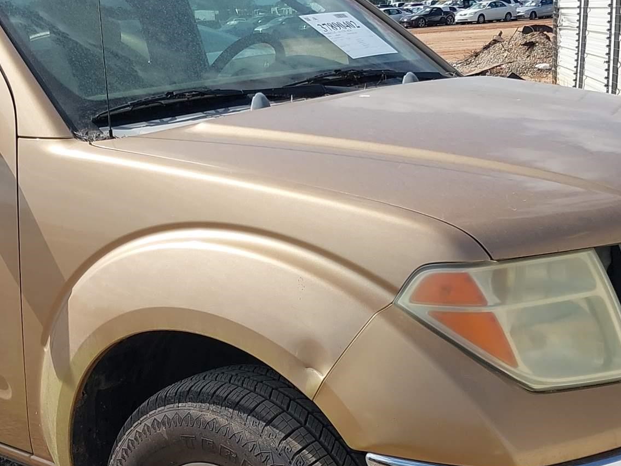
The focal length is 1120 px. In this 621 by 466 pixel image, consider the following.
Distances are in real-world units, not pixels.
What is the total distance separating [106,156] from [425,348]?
0.96m

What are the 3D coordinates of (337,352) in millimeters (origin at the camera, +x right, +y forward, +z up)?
(50, 2130, -227)

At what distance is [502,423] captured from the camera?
2.02 metres

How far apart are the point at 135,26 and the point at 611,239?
1566mm

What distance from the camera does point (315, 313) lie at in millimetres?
2167

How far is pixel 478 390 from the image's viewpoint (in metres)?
2.04

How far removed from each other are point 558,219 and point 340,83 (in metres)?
1.29

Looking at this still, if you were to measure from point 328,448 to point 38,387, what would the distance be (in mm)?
936

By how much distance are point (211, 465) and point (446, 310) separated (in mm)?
666

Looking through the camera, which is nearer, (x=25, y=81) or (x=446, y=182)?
(x=446, y=182)

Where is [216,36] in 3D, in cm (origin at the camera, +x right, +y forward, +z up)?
(-28, 334, 58)

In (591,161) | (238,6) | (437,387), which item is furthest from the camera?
(238,6)

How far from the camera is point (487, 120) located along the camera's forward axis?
2.77m

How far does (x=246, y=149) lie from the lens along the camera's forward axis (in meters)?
2.54

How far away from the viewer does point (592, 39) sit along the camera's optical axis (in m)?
16.9

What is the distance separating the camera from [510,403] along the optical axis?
2.04 meters

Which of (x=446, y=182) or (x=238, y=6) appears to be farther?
(x=238, y=6)

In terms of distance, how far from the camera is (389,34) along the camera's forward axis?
154 inches

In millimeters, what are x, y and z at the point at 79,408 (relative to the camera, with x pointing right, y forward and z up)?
(-575, 2740, -437)

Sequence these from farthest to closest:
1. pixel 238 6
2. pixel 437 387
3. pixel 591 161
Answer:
pixel 238 6, pixel 591 161, pixel 437 387

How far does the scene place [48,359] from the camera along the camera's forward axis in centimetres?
274

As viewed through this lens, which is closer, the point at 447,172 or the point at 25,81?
the point at 447,172

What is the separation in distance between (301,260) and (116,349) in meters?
0.67
